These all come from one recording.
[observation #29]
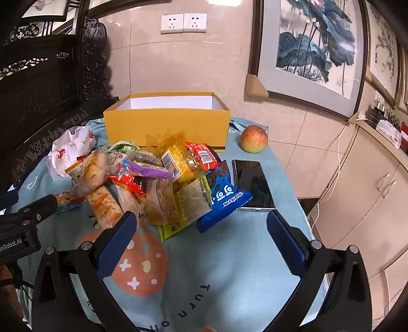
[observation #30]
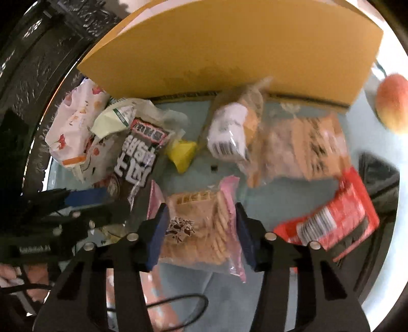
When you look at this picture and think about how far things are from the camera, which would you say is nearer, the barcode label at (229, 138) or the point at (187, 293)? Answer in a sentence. In the comparison between the barcode label at (229, 138) and the point at (187, 293), the closer to the camera is the barcode label at (229, 138).
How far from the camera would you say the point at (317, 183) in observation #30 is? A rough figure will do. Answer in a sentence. In camera coordinates, the point at (317, 183) in observation #30 has a depth of 4 inches.
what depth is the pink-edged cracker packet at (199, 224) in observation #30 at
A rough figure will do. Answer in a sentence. The camera is separated from the pink-edged cracker packet at (199, 224) in observation #30 by 4 inches.
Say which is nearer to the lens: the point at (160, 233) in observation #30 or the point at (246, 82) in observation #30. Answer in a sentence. Between the point at (160, 233) in observation #30 and the point at (246, 82) in observation #30, the one closer to the camera is the point at (160, 233) in observation #30.
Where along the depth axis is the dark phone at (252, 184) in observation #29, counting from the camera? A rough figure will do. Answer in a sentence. Measured from the camera, the dark phone at (252, 184) in observation #29 is 12 inches away.
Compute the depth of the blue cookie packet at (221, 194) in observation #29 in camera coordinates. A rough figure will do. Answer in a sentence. The camera is separated from the blue cookie packet at (221, 194) in observation #29 by 9 inches.
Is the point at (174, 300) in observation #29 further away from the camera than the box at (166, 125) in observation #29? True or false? false
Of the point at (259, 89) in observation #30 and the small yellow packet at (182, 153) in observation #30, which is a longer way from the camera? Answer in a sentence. Between the small yellow packet at (182, 153) in observation #30 and the point at (259, 89) in observation #30, the one that lies farther from the camera is the small yellow packet at (182, 153) in observation #30.
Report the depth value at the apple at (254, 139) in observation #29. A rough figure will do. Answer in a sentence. The apple at (254, 139) in observation #29 lies at roughly 16 inches from the camera.
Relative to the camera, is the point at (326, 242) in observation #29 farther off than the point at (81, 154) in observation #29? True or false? true
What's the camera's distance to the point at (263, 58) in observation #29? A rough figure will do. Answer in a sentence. The range from the camera to the point at (263, 58) in observation #29 is 17 inches.
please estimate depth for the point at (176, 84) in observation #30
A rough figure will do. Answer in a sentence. Looking through the camera, the point at (176, 84) in observation #30 is about 6 inches away.
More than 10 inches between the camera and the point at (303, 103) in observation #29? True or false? true
